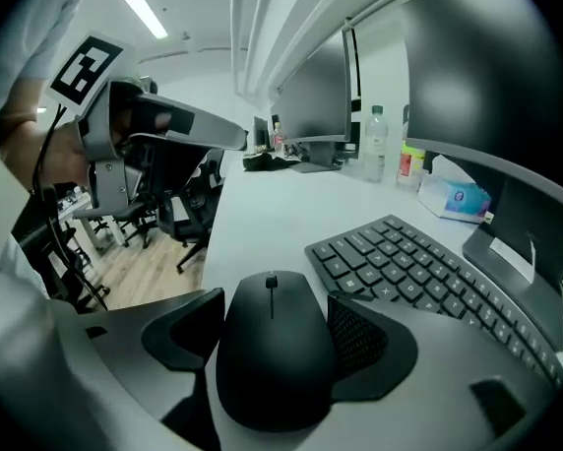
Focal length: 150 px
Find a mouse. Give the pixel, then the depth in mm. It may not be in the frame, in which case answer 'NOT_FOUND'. column 275, row 344, 62 mm
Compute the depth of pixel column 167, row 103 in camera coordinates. About 75 mm from the camera.
